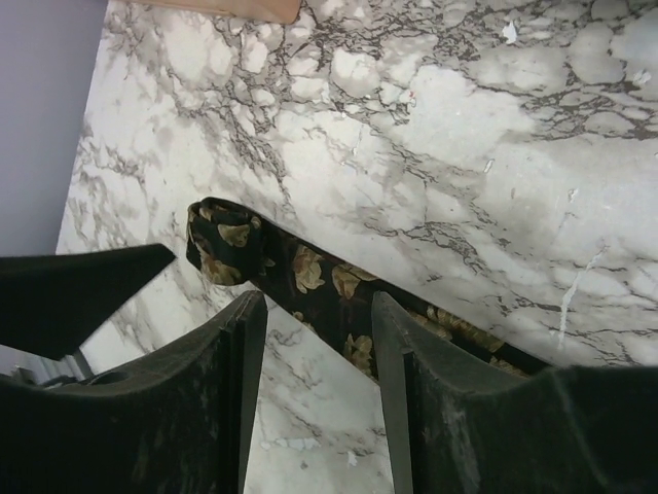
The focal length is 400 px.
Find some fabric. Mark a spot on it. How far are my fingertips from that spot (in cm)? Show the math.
Where the fingertips would meet: at (316, 302), depth ≈ 14.9 cm
Fabric: at (236, 247), depth ≈ 22.2 cm
Ahead = object depth - fingertip depth = 22.2 - 14.9 = 7.3 cm
Right of the fingertips ≈ -4.7 cm
Down from the fingertips ≈ -2.1 cm
Distance = √(ahead² + right² + down²) = √(7.3² + (-4.7)² + (-2.1)²) = 8.9 cm
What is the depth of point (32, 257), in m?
0.174
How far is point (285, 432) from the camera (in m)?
0.252
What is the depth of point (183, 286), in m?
0.329
